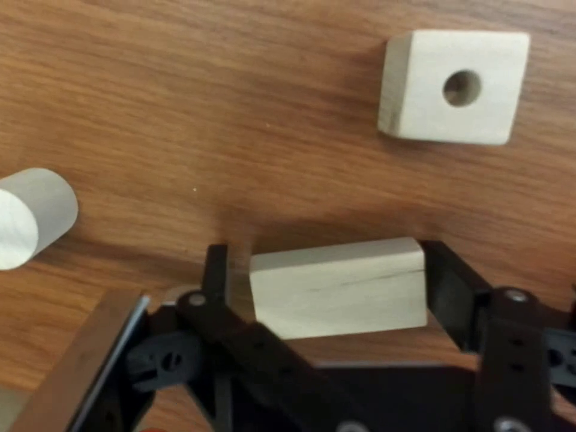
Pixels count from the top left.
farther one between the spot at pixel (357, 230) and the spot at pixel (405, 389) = the spot at pixel (357, 230)
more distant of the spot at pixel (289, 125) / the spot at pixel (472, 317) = the spot at pixel (289, 125)
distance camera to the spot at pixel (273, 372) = 3.3 inches
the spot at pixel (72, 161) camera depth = 6.4 inches
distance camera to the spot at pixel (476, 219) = 6.7 inches
